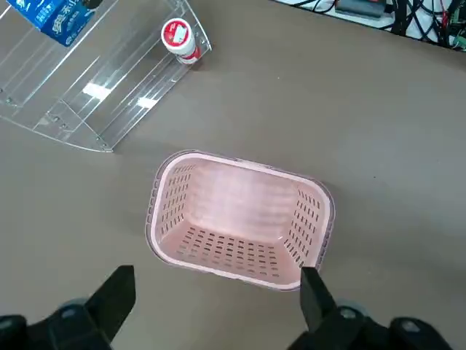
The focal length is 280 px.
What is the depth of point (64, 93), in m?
0.61
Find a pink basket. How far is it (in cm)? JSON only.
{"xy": [238, 219], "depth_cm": 63.7}
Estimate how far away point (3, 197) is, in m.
0.65
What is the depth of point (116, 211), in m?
0.65
